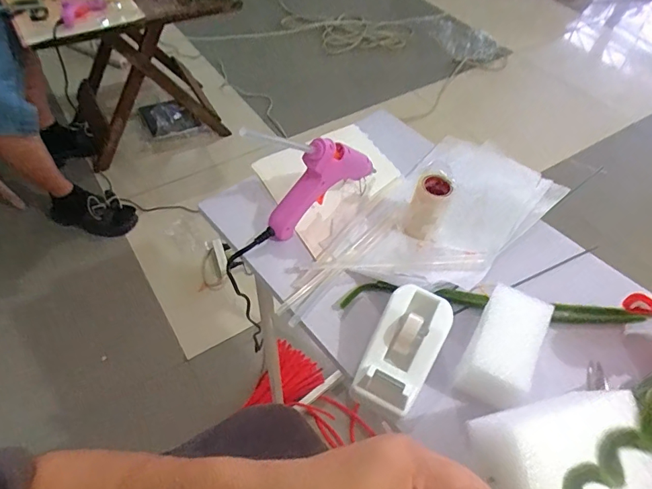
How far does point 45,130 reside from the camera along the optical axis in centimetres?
145.2

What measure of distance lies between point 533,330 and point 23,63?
1.34 metres

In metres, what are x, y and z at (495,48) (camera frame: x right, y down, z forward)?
(0.699, -0.813, 1.910)

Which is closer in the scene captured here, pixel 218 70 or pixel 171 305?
pixel 171 305

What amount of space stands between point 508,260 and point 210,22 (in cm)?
163.8

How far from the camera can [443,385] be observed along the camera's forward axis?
0.39 m

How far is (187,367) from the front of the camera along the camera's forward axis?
1106 mm

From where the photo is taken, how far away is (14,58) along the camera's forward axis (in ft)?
3.91

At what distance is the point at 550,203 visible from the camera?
503 millimetres

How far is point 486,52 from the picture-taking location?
1903 mm

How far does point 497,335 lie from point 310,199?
0.21 metres

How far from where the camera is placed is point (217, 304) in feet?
3.89

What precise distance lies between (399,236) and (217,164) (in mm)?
1139

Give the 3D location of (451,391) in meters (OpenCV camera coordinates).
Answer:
(0.103, 0.122, 0.381)

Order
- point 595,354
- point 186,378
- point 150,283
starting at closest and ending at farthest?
point 595,354 < point 186,378 < point 150,283

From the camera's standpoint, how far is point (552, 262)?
466 millimetres

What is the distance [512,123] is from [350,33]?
752 mm

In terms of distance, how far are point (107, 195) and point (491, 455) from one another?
1251mm

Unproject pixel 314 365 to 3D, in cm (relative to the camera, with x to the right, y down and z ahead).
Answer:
(-2.5, 27.0, 103.4)

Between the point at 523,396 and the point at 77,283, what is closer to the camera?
the point at 523,396

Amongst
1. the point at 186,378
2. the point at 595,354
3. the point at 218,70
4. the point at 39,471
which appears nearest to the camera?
the point at 39,471

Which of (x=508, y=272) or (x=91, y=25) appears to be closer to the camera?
(x=508, y=272)

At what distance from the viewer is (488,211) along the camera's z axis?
1.660 ft
